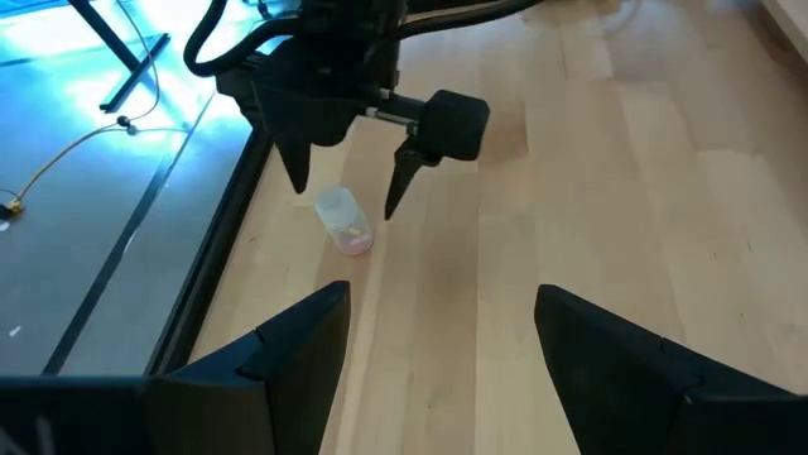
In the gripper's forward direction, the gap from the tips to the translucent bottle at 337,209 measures 0.219 m.
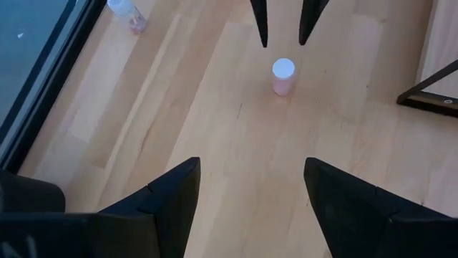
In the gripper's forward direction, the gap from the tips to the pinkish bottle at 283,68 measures 0.196 m.
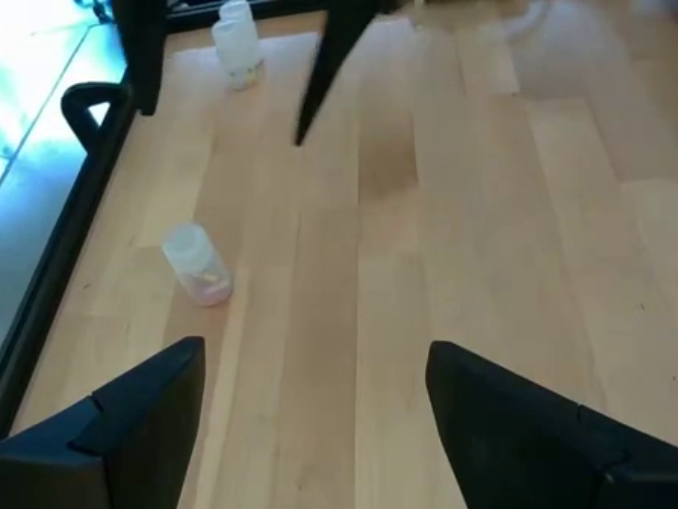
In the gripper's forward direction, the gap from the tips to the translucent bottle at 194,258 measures 0.217 m.
